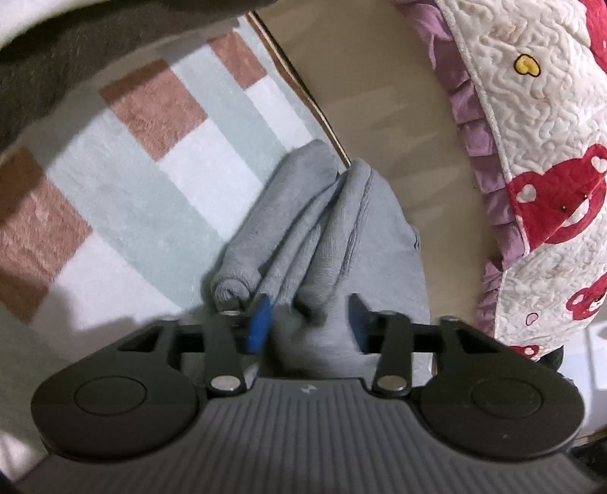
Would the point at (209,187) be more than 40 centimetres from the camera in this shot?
No

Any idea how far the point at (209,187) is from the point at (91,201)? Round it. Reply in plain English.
9 centimetres

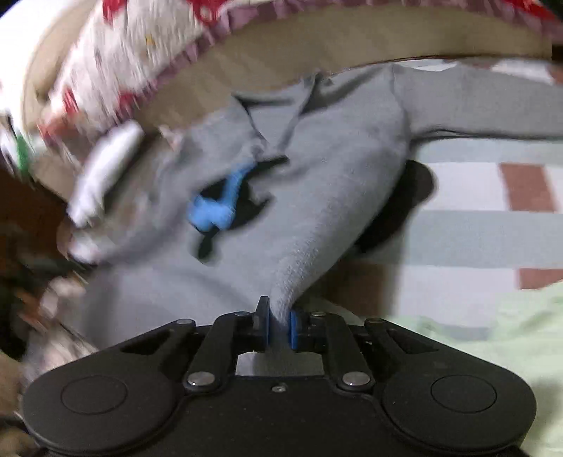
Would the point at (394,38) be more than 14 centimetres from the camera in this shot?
Yes

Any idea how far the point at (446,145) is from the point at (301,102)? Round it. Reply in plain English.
22 centimetres

